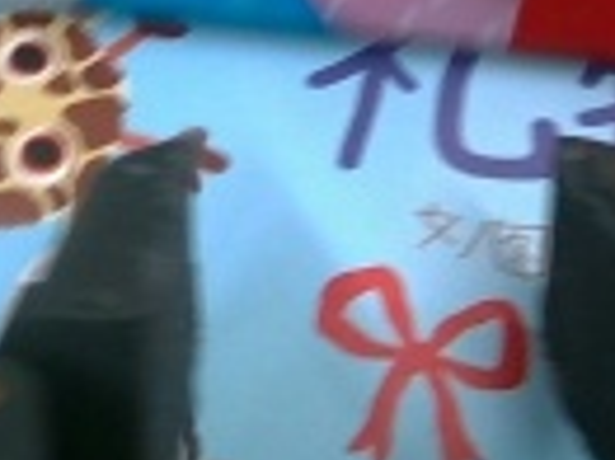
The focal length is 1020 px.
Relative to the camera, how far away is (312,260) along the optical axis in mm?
116

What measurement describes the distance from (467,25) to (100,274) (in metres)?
0.069

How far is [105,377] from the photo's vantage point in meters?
0.069

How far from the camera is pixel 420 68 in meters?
0.129

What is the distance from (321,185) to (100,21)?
0.125 feet

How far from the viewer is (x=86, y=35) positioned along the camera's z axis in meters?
0.131

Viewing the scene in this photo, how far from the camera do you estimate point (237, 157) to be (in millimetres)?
122

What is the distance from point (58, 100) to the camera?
0.126 metres

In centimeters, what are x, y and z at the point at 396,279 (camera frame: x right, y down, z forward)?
(1.0, 0.5, 11.5)

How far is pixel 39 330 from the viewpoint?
6.8 centimetres

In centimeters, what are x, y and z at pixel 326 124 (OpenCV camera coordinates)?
(0.2, -1.3, 12.5)

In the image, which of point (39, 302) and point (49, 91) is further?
point (49, 91)

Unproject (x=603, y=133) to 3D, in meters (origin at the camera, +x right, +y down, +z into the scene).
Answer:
(0.036, -0.012, 0.124)

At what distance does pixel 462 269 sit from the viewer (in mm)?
115

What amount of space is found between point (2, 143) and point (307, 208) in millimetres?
38

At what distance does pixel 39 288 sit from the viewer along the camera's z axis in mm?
72

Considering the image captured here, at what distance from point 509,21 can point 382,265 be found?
35 millimetres
